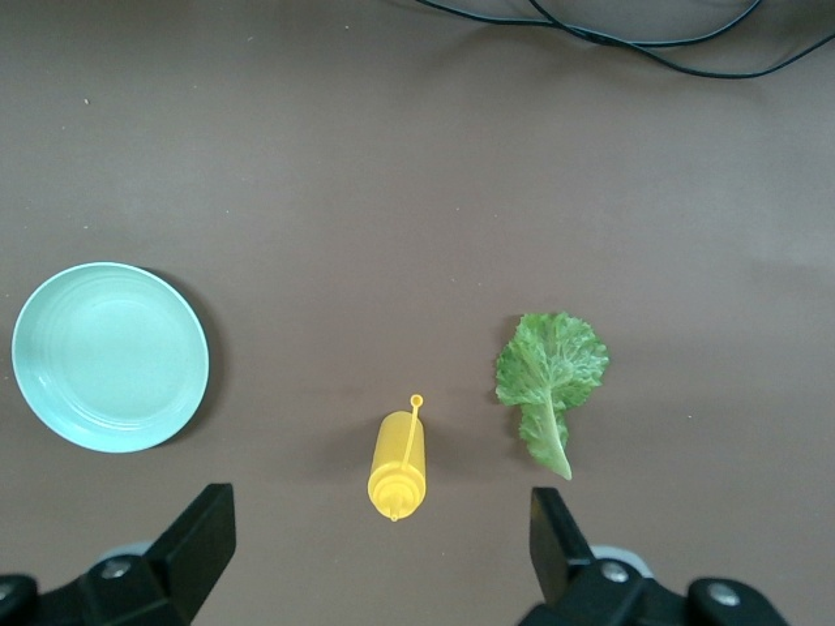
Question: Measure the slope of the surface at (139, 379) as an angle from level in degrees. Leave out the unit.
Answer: 1

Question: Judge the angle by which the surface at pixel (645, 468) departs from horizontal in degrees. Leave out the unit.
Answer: 0

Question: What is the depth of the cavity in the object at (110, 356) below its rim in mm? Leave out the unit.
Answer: 18

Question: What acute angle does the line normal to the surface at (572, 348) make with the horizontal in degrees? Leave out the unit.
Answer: 77

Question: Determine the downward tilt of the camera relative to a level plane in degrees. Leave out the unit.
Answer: 83

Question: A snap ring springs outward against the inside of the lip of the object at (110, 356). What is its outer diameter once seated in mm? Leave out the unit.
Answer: 187

